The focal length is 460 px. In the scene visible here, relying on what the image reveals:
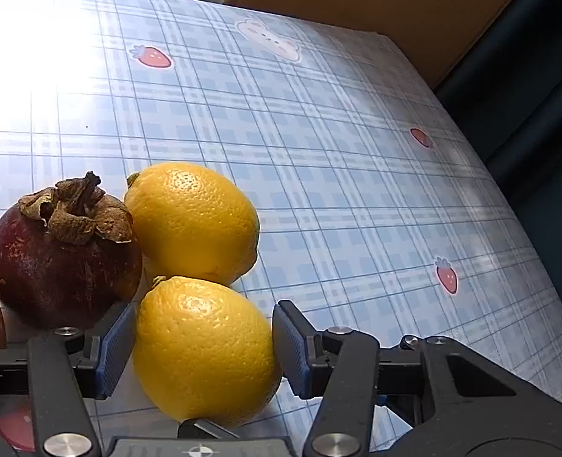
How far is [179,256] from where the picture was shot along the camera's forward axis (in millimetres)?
177

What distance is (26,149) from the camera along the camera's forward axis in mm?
205

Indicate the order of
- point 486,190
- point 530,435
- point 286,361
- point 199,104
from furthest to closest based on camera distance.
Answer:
1. point 486,190
2. point 199,104
3. point 286,361
4. point 530,435

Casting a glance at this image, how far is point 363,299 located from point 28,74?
244 millimetres

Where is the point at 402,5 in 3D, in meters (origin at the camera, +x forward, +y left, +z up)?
(0.521, -0.166, 0.279)

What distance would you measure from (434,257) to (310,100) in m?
0.16

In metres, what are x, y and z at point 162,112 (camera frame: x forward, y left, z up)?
(0.269, 0.073, 0.072)

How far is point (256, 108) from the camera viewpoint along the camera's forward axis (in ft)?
1.05

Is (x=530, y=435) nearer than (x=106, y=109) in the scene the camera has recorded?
Yes

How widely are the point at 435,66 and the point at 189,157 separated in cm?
47.1

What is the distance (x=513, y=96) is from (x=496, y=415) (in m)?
0.60

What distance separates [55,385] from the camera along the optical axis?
0.239ft

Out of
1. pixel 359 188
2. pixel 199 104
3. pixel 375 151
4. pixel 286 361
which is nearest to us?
pixel 286 361

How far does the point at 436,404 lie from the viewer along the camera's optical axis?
74 mm

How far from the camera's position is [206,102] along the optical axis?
11.61 inches

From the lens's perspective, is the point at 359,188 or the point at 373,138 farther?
the point at 373,138

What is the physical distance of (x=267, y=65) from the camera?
35.9cm

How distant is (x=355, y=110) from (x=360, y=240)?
0.14 metres

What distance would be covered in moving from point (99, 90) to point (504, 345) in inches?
13.67

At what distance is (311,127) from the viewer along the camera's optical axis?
33.9 centimetres

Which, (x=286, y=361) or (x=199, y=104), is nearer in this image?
(x=286, y=361)

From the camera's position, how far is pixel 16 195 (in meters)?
0.19

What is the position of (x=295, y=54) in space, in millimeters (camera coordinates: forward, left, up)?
(394, -17, 157)
